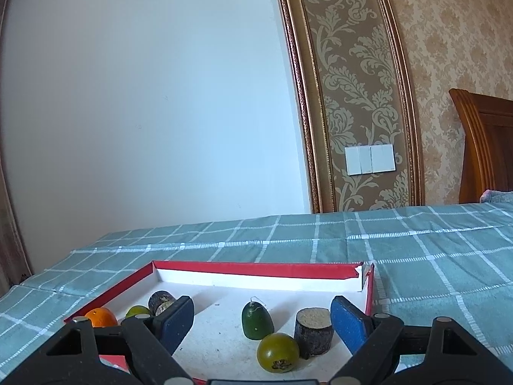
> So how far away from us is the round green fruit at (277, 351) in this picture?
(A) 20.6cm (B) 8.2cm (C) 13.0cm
(A) 20.6cm
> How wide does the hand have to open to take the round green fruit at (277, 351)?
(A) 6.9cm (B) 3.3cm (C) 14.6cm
(B) 3.3cm
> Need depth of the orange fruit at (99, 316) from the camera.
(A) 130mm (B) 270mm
(B) 270mm
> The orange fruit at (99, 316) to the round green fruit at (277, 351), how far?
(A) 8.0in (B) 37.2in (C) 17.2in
(A) 8.0in
